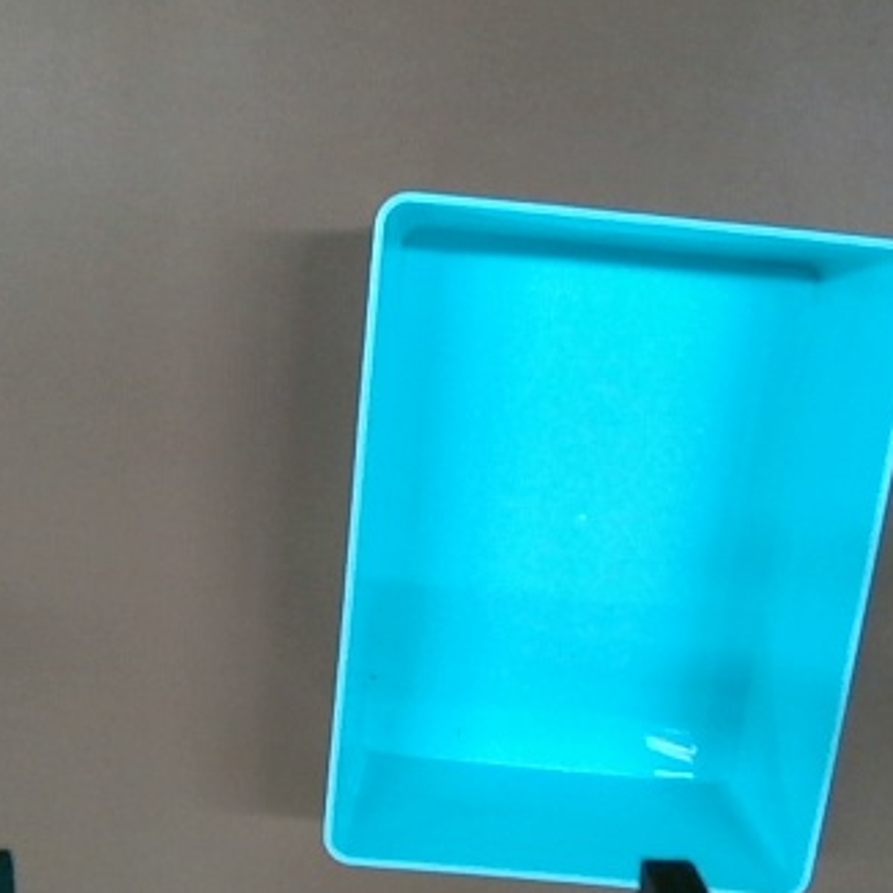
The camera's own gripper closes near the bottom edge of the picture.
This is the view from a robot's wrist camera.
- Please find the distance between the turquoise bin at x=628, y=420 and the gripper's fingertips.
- 411mm away.
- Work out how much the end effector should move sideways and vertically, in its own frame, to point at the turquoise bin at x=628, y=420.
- The gripper should go 128mm to the right and 52mm up.
